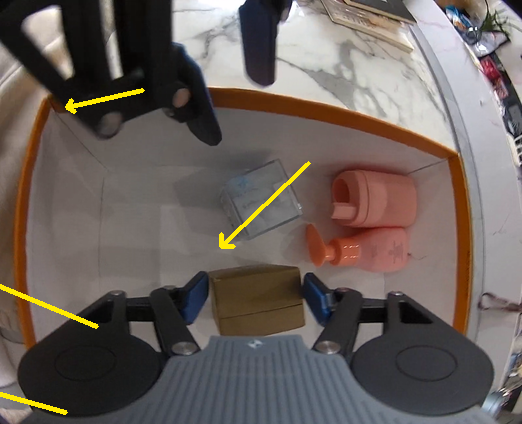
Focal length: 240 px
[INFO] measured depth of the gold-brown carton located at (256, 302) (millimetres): 133
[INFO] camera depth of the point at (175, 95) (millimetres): 75
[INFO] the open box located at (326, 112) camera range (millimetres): 125
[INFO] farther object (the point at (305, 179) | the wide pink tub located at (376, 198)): point at (305, 179)
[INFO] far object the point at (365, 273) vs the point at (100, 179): point at (365, 273)
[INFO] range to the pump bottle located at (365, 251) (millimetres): 205
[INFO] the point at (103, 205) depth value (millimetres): 186
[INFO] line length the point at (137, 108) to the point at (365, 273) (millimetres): 246
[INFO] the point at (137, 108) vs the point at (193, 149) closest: point at (137, 108)
